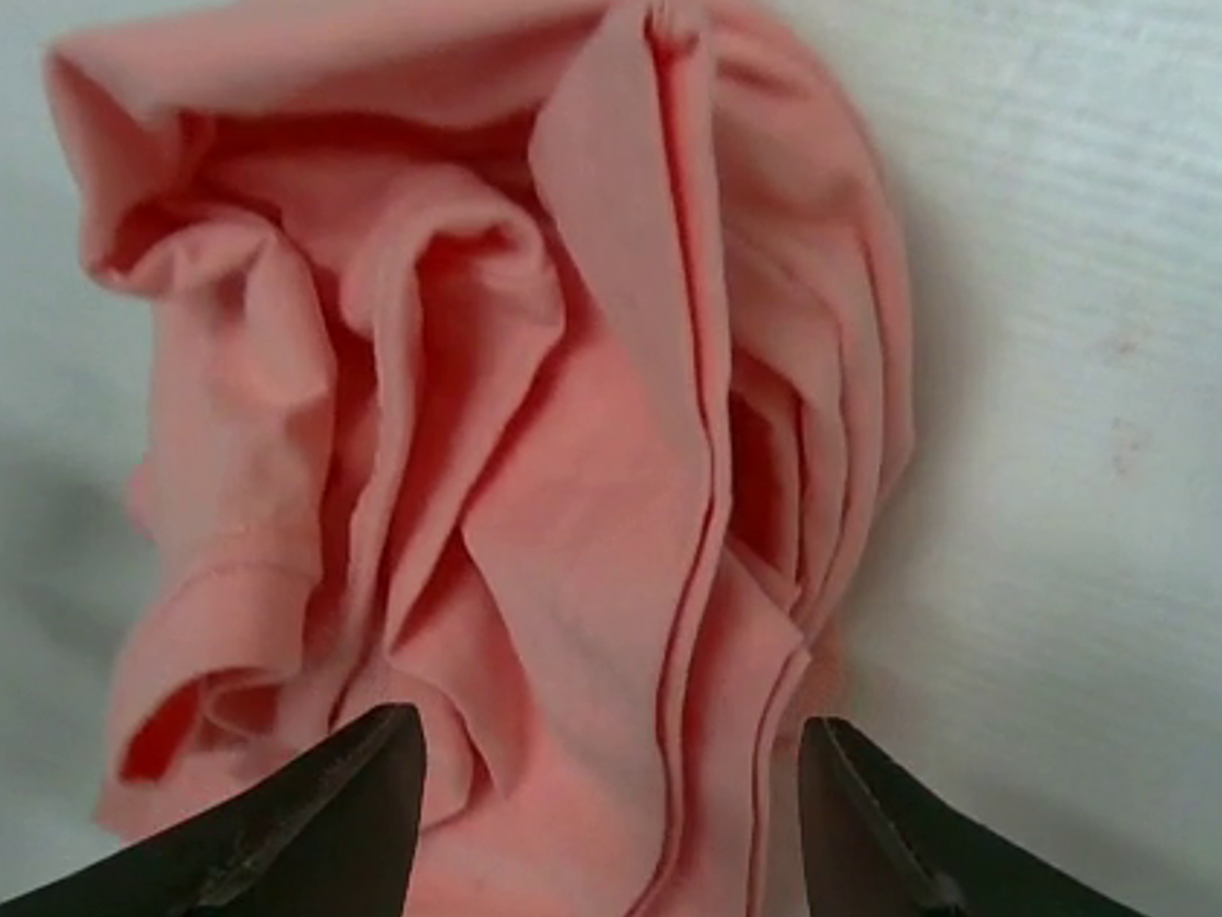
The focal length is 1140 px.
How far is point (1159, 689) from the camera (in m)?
0.214
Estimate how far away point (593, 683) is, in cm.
20.8
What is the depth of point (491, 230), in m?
0.218
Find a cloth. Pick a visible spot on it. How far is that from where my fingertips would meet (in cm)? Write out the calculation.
Where the fingertips would meet: pixel (605, 747), depth ~ 14.9 cm
Cloth: pixel (494, 213), depth ~ 21.3 cm
Forward = object depth - fingertip depth = 21.3 - 14.9 = 6.4 cm
Right of the fingertips ~ -2.4 cm
Down from the fingertips ~ -9.3 cm
Distance = sqrt(forward**2 + right**2 + down**2) = sqrt(6.4**2 + (-2.4)**2 + (-9.3)**2) = 11.5 cm
